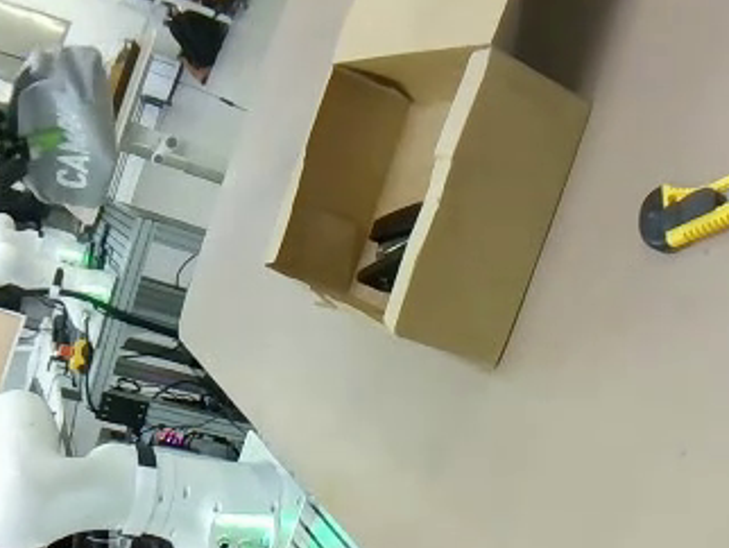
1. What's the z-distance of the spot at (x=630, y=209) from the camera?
In this image, the depth of the spot at (x=630, y=209) is roughly 454 millimetres.
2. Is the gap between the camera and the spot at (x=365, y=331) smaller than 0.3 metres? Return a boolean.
False
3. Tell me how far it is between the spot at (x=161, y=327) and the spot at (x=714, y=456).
The 3D distance between the spot at (x=161, y=327) and the spot at (x=714, y=456) comes to 2179 millimetres.
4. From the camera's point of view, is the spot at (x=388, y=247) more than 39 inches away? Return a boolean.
False
